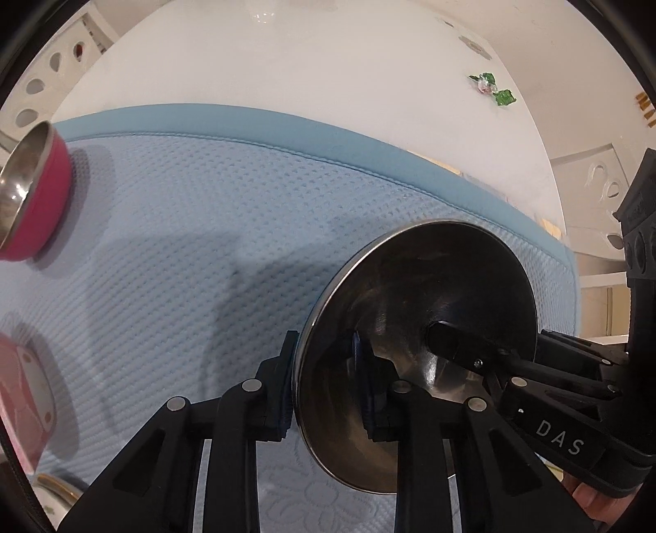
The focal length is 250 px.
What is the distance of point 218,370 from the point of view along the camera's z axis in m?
0.134

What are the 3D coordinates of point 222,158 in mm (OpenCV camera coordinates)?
(-70, -80, 151)

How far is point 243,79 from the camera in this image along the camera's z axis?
0.552 ft

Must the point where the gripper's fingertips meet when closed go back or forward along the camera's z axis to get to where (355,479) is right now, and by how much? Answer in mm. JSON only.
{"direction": "back", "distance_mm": 47}

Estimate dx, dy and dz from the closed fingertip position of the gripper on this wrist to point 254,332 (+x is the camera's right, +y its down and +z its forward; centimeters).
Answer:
(-4.0, -0.1, 1.0)

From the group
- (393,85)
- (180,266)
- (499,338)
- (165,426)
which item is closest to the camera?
(165,426)

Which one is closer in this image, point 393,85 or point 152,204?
point 152,204

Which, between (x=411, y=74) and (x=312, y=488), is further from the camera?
(x=411, y=74)

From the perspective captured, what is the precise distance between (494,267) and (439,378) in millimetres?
75

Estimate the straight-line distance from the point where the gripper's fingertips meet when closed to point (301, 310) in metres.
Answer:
0.025

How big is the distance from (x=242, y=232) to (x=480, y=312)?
5.83 inches

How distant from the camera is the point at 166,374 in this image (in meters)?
0.127

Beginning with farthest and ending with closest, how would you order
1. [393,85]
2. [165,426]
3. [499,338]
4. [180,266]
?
1. [393,85]
2. [180,266]
3. [499,338]
4. [165,426]

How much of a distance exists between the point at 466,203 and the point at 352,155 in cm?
10.0

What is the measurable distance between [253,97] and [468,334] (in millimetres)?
226

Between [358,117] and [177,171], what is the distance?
0.479ft

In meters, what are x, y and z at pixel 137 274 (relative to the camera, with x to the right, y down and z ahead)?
(-0.121, 0.000, 0.132)

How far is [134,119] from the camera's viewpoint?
14.2 centimetres

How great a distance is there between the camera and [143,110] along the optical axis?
145 millimetres

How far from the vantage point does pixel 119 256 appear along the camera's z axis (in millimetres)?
130

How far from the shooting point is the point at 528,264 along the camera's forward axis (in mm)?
180

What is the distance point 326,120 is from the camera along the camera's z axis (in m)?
0.171

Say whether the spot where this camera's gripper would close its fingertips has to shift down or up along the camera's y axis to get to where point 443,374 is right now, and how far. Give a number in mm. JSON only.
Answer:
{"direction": "down", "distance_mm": 27}

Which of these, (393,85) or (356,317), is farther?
(393,85)

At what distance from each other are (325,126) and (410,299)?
135 millimetres

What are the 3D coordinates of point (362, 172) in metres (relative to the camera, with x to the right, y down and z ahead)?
(0.027, -0.071, 0.166)

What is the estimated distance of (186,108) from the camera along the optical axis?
151 mm
